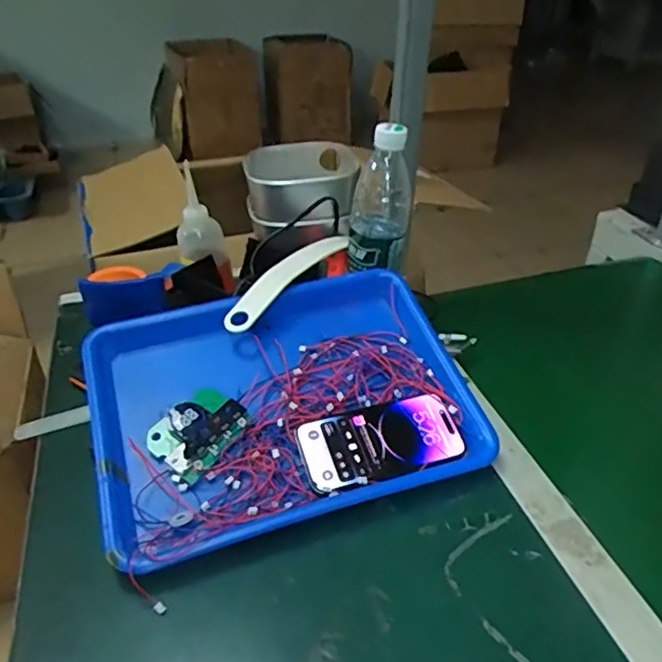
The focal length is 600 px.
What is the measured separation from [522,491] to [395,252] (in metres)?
0.288

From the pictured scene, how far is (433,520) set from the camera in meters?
0.485

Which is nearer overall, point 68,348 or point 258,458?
point 258,458

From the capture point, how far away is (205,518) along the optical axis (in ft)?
1.585

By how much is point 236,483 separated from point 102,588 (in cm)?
12.5

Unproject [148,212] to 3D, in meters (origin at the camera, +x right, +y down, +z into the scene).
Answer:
(-0.409, -0.264, 1.331)

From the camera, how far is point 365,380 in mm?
580

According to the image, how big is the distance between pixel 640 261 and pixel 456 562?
659 millimetres

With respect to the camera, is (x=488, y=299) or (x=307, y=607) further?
(x=488, y=299)

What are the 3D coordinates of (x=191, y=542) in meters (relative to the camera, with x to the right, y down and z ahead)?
(-0.108, 0.163, 0.459)

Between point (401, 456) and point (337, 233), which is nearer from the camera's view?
point (401, 456)

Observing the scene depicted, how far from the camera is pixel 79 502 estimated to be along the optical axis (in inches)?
19.36

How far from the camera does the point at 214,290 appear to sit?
2.209ft

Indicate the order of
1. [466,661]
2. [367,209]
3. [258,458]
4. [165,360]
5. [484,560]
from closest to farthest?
[466,661] < [484,560] < [258,458] < [165,360] < [367,209]

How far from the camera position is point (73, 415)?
0.595 metres

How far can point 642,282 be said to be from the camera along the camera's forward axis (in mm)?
926

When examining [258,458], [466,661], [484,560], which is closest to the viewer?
[466,661]

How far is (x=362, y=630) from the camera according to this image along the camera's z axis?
1.355 ft

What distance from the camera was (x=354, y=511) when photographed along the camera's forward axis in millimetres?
490

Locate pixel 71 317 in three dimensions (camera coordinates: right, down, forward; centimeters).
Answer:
(-32.0, -1.6, 73.3)

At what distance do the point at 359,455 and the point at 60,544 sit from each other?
250mm

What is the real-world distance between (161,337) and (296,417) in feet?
0.538

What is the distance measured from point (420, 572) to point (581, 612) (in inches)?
4.48
